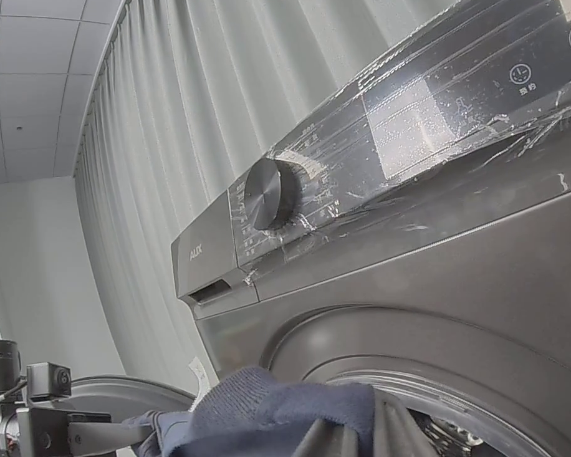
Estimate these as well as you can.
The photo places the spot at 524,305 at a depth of 14.0 centimetres.
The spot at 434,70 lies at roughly 15.5 centimetres from the camera.
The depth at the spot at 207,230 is 38.8 centimetres.
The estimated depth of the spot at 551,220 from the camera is 12.3 centimetres.
